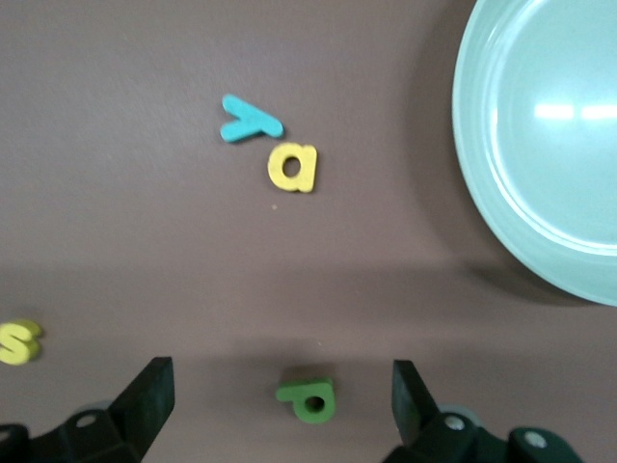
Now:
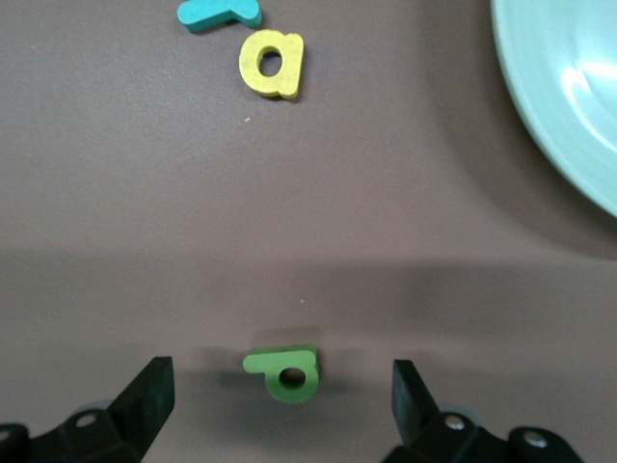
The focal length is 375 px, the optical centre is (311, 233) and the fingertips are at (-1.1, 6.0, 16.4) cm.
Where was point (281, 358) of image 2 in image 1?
[305, 389]
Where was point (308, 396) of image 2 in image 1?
[327, 417]
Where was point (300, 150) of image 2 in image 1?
[314, 228]
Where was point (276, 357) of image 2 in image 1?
[301, 388]
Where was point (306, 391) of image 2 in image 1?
[325, 413]
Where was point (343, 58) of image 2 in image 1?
[347, 164]
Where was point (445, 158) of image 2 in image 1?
[427, 232]
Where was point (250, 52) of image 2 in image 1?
[276, 160]
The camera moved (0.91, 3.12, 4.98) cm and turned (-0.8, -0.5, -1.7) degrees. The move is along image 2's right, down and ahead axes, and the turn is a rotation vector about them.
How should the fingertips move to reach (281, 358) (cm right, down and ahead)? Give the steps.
Match in image 1: (305, 389)
Lens distortion: small
Corrected for the turn = (305, 389) rotated by (0.8, 0.5, 1.7) degrees = (304, 383)
Parallax in y = 383 - 358 = 25 px
Pixels from centre = 383 - 233 = 150 px
Depth = (focal length · move down - pixels from centre · move ahead) / parallax = (375 · 3.12 - 150 · 4.98) / 25 = (1170 - 747) / 25 = 423 / 25 = 16.9 cm
Right of the camera = (x - centre x) · depth / focal length = (281 - 311) · 16.9 / 375 = -1.4 cm
Down from the camera = (y - centre y) · depth / focal length = (358 - 233) · 16.9 / 375 = 5.6 cm
Offset = (right, down, depth) - fingertips = (-1.4, 5.6, 16.9) - (-1.1, 6.0, 16.4) = (-0.3, -0.4, 0.5) cm
Between the fingers? maybe
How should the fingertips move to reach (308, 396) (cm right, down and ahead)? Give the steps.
Match in image 1: (327, 417)
Lens distortion: small
Corrected for the turn = (327, 417) rotated by (0.8, 0.5, 1.7) degrees = (325, 411)
Parallax in x = 325 - 308 = 17 px
Pixels from centre = 325 - 311 = 14 px
Depth = (focal length · move right - pixels from centre · move ahead) / parallax = (375 · 0.91 - 14 · 4.98) / 17 = (341.25 - 69.72) / 17 = 271.53 / 17 = 16.0 cm
Right of the camera = (x - centre x) · depth / focal length = (308 - 311) · 16.0 / 375 = -0.1 cm
Down from the camera = (y - centre y) · depth / focal length = (396 - 233) · 16.0 / 375 = 7.0 cm
Offset = (right, down, depth) - fingertips = (-0.1, 7.0, 16.0) - (-1.1, 6.0, 16.4) = (1.0, 1.0, -0.4) cm
Between the fingers? yes
